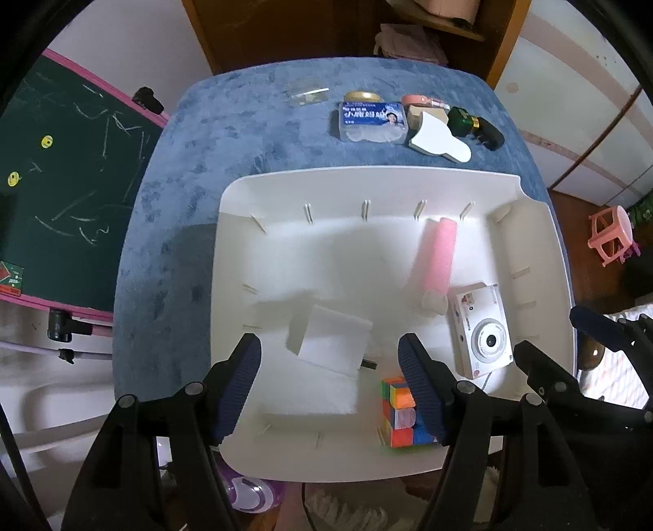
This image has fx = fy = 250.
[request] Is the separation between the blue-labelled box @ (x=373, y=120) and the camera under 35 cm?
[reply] yes
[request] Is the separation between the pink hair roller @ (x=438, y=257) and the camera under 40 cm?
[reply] yes
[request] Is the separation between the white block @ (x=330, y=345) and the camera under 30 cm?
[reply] yes
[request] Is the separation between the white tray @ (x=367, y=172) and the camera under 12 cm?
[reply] no
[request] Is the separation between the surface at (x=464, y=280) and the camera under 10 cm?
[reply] no
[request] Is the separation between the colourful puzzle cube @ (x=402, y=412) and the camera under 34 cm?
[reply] yes
